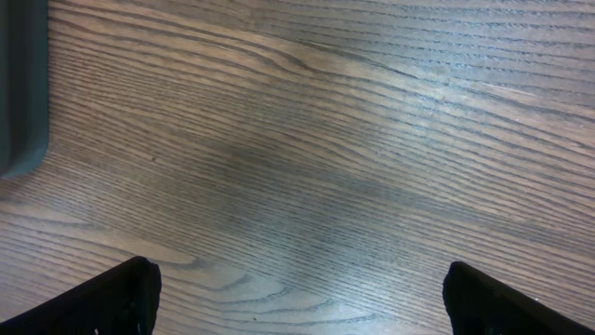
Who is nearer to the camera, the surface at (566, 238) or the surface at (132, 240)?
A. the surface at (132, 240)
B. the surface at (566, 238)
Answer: B. the surface at (566, 238)
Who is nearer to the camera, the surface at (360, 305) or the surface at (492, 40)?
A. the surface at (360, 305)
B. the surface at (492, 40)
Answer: B. the surface at (492, 40)
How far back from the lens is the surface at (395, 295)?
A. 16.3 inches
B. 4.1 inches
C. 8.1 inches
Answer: C. 8.1 inches
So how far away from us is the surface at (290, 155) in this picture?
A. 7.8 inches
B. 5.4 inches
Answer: A. 7.8 inches
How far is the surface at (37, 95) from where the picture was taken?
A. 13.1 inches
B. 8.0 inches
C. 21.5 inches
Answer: B. 8.0 inches
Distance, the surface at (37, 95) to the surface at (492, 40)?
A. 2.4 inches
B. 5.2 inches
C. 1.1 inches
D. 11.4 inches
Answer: D. 11.4 inches
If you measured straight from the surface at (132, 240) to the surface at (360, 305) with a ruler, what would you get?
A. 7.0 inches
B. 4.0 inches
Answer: A. 7.0 inches
